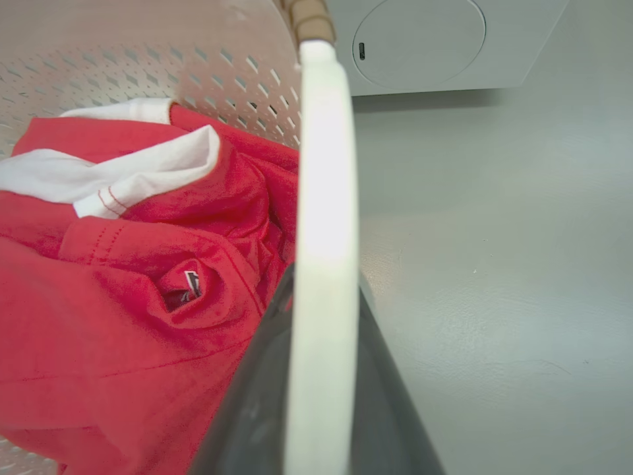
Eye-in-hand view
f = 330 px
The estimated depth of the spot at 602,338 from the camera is 25.0 cm.
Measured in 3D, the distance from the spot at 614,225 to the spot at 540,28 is 18.6 cm.
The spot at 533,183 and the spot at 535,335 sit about 15.0 cm from each other.
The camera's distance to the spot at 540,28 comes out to 27.5 cm.
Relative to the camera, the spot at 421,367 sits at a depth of 27.6 cm.
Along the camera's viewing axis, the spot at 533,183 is 31.8 cm out.
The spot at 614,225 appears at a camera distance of 28.3 cm.
